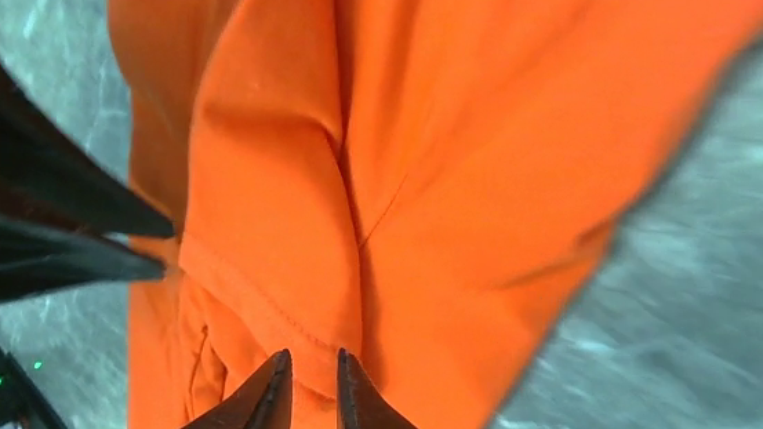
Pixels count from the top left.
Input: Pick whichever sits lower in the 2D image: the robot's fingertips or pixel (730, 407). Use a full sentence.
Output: In the 2D image, pixel (730, 407) appears lower than the robot's fingertips.
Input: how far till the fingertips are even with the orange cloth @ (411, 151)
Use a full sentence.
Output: Only counting the approach direction, the orange cloth @ (411, 151) is forward of the fingertip plane by 63 millimeters.
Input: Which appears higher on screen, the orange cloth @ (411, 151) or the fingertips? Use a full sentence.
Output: The orange cloth @ (411, 151) is higher in the frame.
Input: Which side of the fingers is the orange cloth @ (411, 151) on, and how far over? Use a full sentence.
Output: The side offset from the fingertips to the orange cloth @ (411, 151) works out to 30 millimeters to the right.
